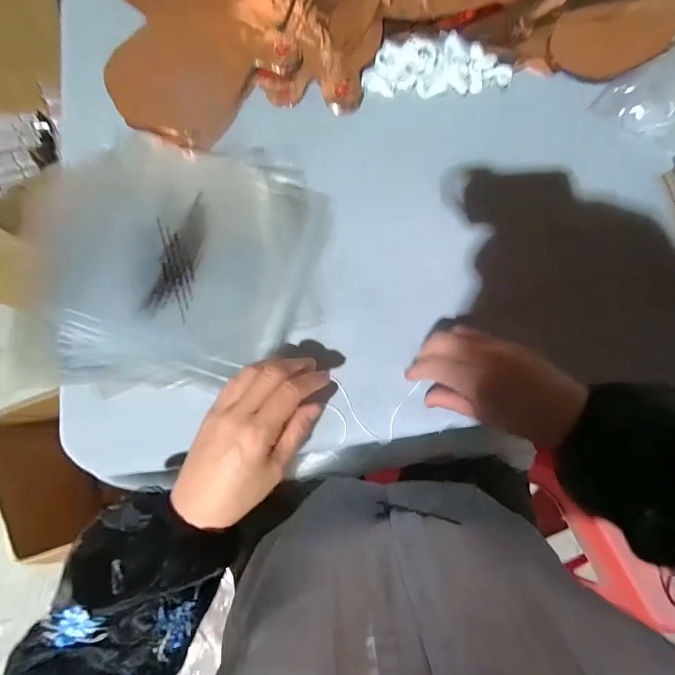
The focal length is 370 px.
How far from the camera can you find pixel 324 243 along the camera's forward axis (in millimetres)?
379

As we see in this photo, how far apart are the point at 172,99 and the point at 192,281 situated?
235 mm

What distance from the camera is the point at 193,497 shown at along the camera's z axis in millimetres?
267

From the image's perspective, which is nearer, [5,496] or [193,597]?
[193,597]

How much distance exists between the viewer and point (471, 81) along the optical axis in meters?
0.42

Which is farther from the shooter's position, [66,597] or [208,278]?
[208,278]

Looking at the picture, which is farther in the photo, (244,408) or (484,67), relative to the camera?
(484,67)

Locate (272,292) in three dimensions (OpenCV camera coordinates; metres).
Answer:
(-0.064, -0.045, 0.368)

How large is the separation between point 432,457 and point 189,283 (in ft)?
1.16

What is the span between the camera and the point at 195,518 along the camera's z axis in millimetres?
262

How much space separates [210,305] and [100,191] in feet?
0.55

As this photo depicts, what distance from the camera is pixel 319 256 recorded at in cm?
37.7

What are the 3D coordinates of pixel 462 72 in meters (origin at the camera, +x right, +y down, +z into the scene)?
(0.140, -0.296, 0.416)

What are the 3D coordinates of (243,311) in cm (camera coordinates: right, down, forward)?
(-9.1, -2.6, 36.2)

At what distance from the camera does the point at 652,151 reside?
15.90 inches

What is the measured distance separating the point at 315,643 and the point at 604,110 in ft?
1.86

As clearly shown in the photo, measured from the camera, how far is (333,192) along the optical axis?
1.336ft

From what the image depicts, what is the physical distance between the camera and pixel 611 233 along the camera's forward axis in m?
0.37

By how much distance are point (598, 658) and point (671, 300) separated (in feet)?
1.08

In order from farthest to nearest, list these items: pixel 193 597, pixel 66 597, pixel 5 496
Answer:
pixel 5 496 > pixel 193 597 > pixel 66 597

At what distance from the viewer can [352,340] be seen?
366 mm

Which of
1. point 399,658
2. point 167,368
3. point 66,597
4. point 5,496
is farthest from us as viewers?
point 5,496

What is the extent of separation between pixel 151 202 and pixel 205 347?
0.17 m
